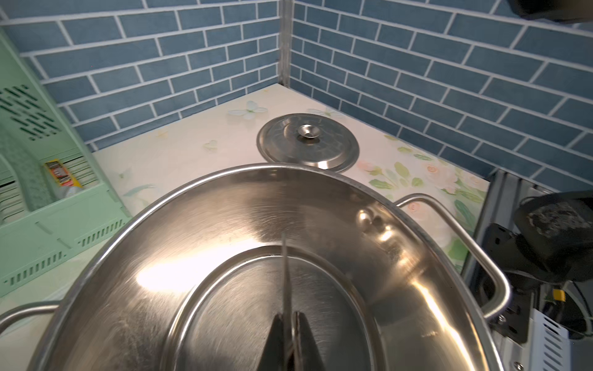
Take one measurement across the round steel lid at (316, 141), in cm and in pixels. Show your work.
Physical size: about 25.7 cm
Opposite edges: (258, 133), (358, 148)
Size in pixels = sqrt((358 - 258)^2 + (148 - 133)^2) = 101 px
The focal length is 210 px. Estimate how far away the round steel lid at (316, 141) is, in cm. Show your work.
Distance = focal length * physical size / size in pixels = 210 * 25.7 / 101 = 53.4 cm
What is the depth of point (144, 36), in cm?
44.9
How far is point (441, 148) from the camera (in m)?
0.568
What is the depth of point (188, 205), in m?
0.183
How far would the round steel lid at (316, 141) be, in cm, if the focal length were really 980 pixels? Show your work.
Distance = focal length * physical size / size in pixels = 980 * 25.7 / 101 = 249.4 cm
